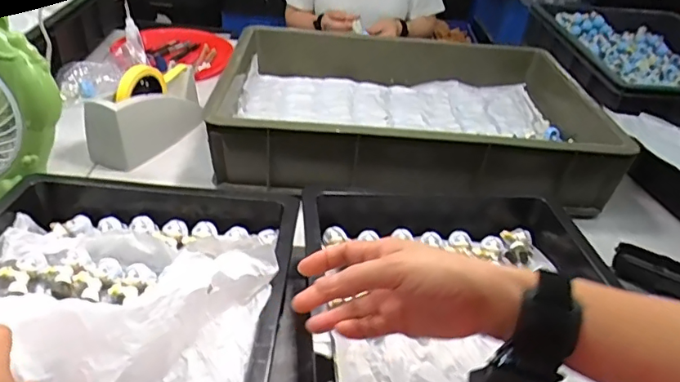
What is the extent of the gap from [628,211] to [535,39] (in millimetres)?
512

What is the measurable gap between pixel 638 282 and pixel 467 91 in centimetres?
43.7

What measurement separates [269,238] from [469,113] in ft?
1.511

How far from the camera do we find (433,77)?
3.004 feet

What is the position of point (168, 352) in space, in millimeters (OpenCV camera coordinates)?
(-131, 124, 390)

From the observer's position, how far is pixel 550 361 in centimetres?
31.8

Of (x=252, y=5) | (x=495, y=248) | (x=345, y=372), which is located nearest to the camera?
(x=345, y=372)

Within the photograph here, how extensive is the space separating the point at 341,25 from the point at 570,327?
0.931m

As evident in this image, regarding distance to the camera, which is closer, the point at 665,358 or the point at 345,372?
the point at 665,358

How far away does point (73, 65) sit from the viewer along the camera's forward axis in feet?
2.896

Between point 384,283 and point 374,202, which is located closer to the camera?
point 384,283

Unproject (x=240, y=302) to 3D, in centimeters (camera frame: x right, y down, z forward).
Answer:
(-8.6, 9.7, 44.2)

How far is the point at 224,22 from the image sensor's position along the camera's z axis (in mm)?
2048

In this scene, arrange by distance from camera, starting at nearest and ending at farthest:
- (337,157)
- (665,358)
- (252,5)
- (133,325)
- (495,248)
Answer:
(665,358) → (133,325) → (495,248) → (337,157) → (252,5)

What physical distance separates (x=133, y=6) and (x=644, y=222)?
2032mm

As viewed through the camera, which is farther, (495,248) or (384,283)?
(495,248)

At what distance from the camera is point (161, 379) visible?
1.279 ft

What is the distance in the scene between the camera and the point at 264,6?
1.964m

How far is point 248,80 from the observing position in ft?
2.823

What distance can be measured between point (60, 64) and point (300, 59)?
1.403ft

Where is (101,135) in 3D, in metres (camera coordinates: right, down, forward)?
(-0.331, -0.078, 0.708)

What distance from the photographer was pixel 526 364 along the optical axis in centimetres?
32.0

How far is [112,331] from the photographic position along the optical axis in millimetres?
379
